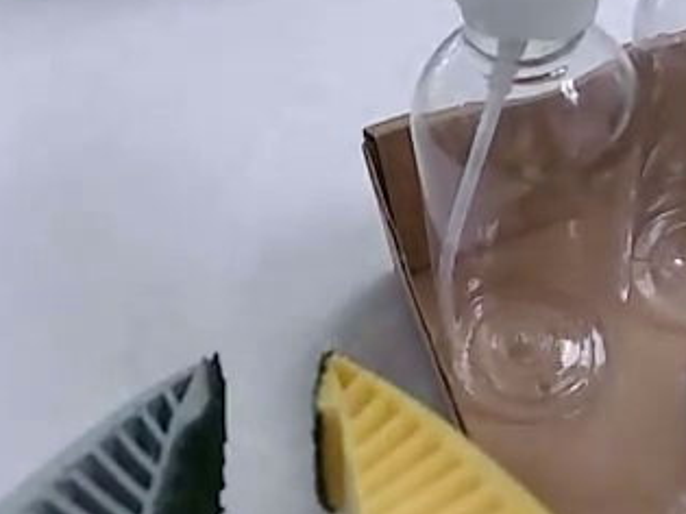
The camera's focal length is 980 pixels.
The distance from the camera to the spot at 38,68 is 14 inches.
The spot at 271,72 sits 13 inches from the camera.
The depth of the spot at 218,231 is 11 inches.
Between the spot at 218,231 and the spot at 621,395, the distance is 5 inches.
